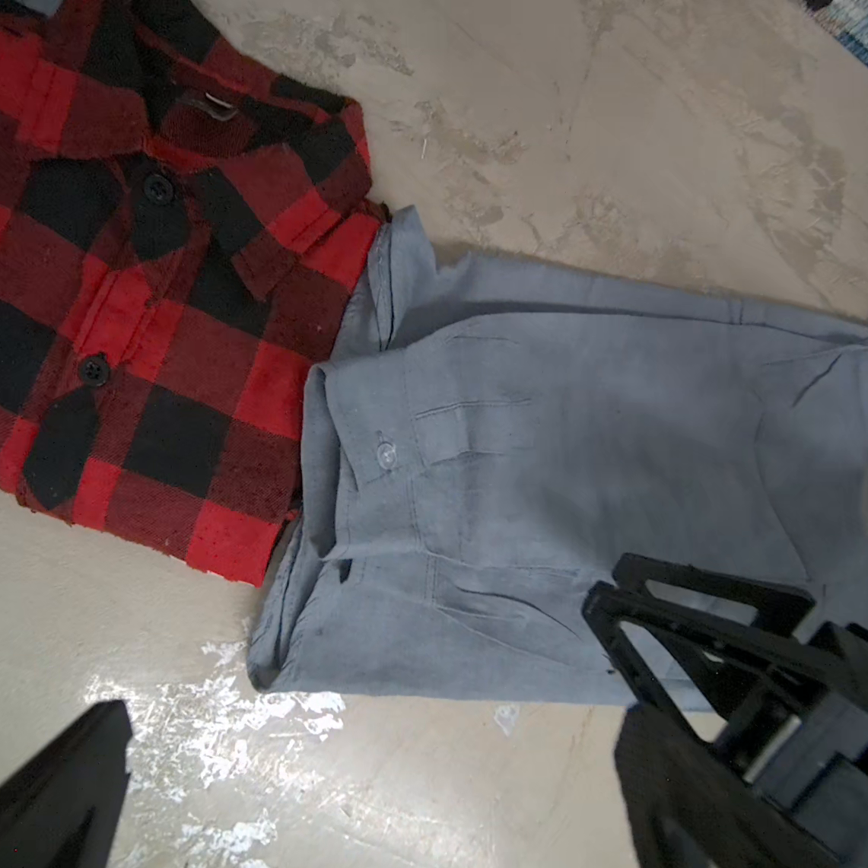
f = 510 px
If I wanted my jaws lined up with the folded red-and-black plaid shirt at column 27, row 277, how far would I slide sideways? Around 14.7 centimetres to the left.
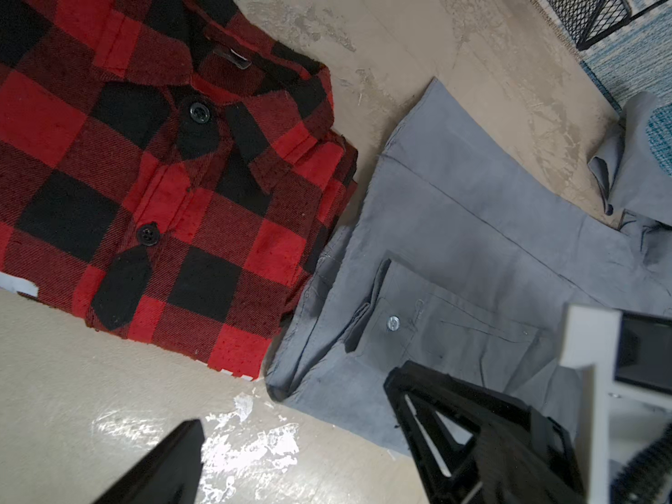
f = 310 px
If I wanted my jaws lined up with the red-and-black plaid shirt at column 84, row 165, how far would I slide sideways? Around 15.1 centimetres to the left.
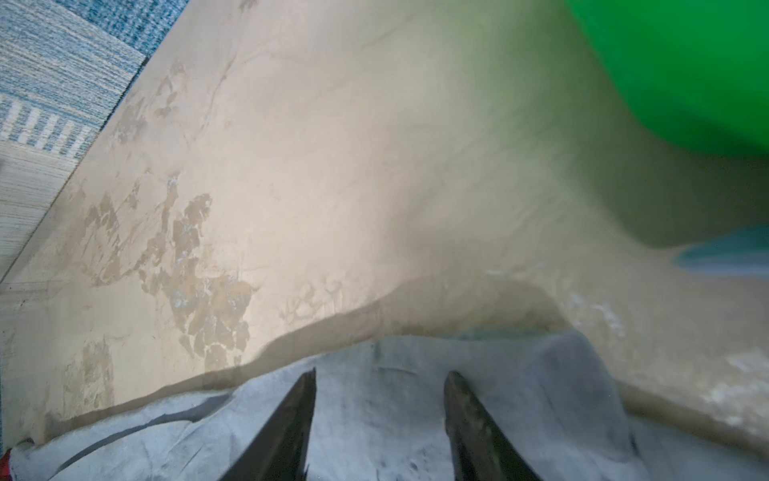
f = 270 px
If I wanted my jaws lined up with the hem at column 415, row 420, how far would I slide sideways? Around 1.8 centimetres to the right.
